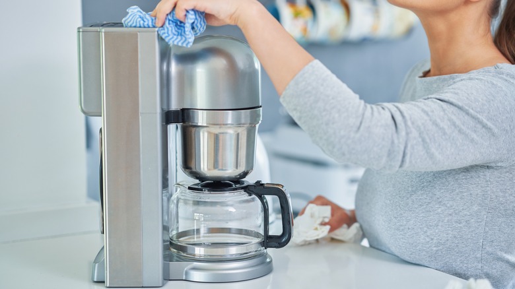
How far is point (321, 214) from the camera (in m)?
1.771
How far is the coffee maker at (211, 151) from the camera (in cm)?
152.6
